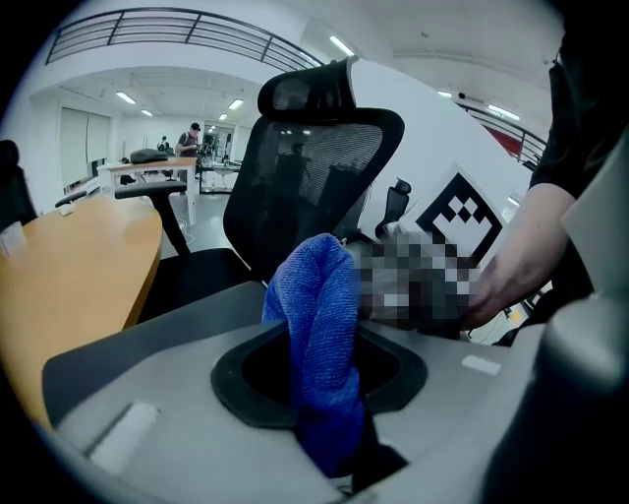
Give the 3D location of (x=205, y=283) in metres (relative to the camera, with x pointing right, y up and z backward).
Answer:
(-0.364, -0.118, -0.413)

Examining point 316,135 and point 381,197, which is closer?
point 316,135

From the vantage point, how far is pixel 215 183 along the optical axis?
2.771 meters

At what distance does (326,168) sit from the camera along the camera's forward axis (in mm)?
303

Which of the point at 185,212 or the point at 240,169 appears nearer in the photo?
the point at 240,169

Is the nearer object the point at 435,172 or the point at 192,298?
the point at 192,298

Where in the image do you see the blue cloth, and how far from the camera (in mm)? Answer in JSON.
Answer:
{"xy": [313, 286], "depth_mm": 85}

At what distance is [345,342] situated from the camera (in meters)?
0.070

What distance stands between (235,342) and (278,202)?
1.195ft

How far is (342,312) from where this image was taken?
7.5 cm

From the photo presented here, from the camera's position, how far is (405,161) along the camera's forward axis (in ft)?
5.934

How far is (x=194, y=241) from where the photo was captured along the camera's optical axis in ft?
4.289

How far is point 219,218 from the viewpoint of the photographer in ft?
6.105

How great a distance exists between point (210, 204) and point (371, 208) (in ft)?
8.963

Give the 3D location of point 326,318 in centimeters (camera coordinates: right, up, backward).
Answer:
(0.5, -3.9, -7.5)

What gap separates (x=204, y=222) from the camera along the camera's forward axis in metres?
1.650

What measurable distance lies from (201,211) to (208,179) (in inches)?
59.82

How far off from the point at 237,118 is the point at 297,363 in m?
7.084
